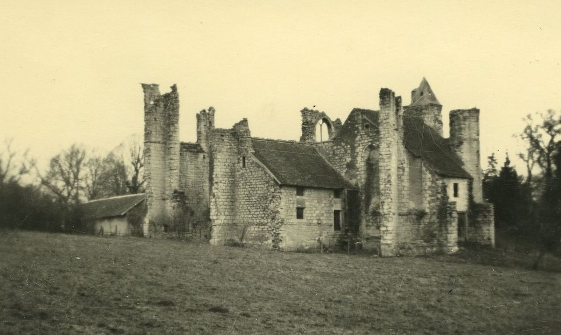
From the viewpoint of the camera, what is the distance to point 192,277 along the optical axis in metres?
23.1

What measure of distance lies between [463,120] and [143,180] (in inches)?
1301

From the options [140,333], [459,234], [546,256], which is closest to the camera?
[140,333]

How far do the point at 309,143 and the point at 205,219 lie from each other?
8.31 meters

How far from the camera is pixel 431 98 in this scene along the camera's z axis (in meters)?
47.5

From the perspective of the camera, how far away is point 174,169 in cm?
4315

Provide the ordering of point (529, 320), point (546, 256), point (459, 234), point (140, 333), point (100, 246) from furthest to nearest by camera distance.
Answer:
point (459, 234)
point (546, 256)
point (100, 246)
point (529, 320)
point (140, 333)

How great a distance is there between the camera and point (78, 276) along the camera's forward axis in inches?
792

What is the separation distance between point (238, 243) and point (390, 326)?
19156 mm

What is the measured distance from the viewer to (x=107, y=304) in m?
17.9

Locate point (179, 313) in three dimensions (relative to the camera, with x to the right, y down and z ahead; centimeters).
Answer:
(-271, 390, 1813)

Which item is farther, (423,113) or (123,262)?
(423,113)

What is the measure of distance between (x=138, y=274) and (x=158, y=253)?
617 cm

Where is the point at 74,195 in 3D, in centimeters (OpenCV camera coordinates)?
(-1790, 240, 5886)

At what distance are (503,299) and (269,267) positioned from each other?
9.03m

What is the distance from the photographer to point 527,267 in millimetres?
32746

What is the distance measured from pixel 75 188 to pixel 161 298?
41437 mm

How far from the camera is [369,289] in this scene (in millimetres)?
24618

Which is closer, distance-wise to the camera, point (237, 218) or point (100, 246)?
point (100, 246)

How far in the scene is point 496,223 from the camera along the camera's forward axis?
47893mm

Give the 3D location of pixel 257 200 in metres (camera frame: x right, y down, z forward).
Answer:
(-1.27, 1.83, 38.05)

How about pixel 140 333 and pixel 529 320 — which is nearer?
pixel 140 333

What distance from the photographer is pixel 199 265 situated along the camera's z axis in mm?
25738
